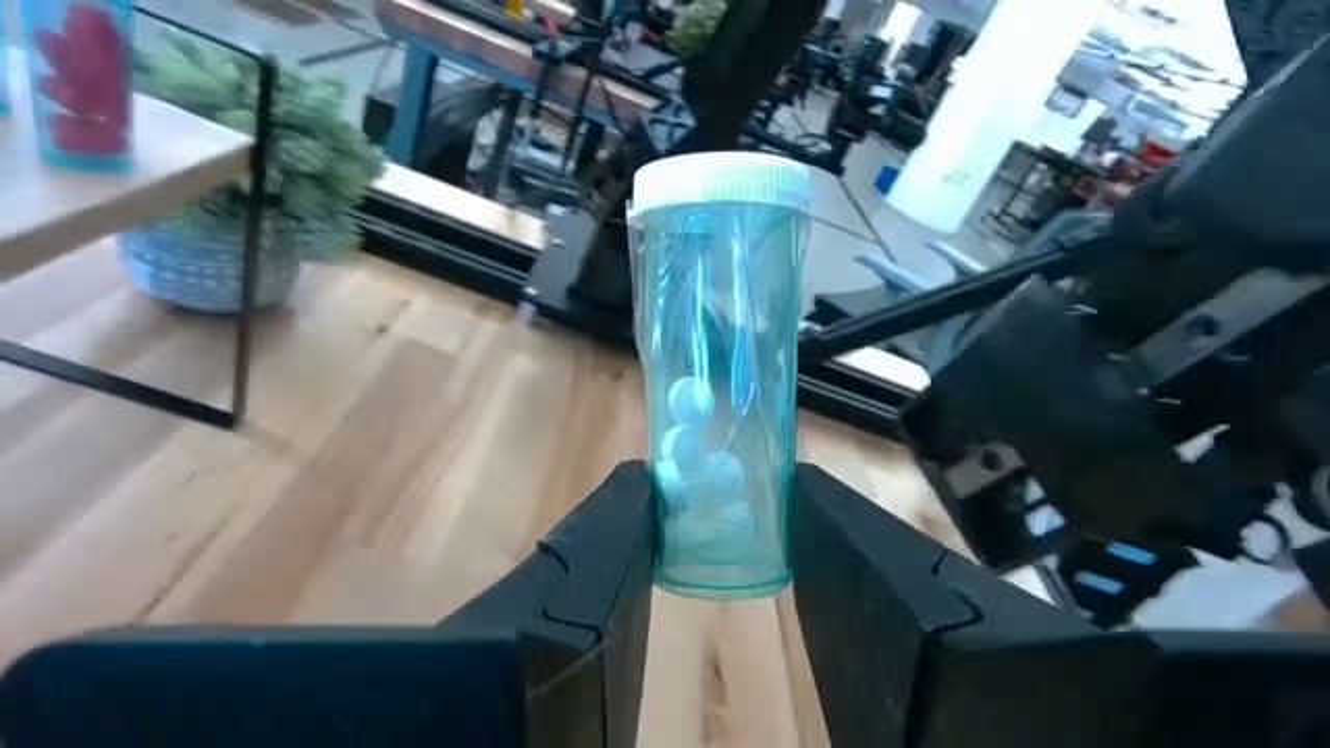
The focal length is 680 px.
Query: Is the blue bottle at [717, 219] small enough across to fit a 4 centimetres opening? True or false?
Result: True.
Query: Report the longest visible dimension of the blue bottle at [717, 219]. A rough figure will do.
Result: Roughly 6 centimetres at its longest.
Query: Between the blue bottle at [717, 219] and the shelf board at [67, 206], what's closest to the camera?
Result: Looks like the blue bottle.
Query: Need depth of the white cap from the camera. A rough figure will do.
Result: It's about 10 centimetres away.
